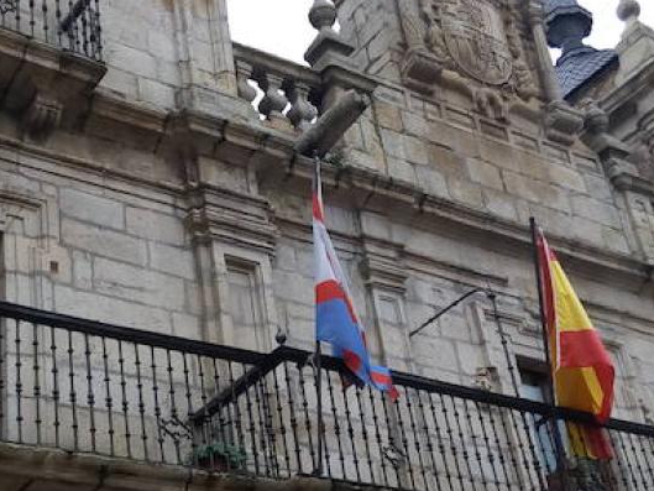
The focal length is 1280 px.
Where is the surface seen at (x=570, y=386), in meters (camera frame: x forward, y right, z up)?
(10.21, 1.88, -1.10)

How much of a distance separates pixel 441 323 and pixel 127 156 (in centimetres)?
319

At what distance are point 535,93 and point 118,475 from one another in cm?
841

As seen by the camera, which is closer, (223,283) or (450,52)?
(223,283)

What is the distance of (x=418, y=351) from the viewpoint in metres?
10.9

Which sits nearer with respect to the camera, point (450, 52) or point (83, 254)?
point (83, 254)

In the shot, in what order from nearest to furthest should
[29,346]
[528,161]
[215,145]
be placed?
1. [29,346]
2. [215,145]
3. [528,161]

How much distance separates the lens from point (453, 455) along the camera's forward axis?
10.1m

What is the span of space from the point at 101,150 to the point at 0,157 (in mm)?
909

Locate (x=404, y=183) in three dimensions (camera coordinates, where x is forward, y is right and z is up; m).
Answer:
(11.55, 0.69, 0.55)

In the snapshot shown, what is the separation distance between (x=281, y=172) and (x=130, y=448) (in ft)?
11.2

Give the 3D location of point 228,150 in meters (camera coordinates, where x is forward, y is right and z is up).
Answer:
(10.36, -0.80, 0.77)

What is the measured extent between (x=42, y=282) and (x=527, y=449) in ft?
14.7

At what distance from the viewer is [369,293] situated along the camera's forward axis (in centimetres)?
1088

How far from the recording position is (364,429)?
28.9ft

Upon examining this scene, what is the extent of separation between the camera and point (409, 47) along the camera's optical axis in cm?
1327

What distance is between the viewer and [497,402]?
9.43m

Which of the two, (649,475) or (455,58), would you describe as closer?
(649,475)

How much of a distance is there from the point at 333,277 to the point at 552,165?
5591mm

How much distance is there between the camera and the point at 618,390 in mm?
12314

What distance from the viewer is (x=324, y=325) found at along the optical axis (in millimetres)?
8657

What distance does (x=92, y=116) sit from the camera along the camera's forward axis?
9.71 metres

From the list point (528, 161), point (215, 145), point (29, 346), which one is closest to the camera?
point (29, 346)
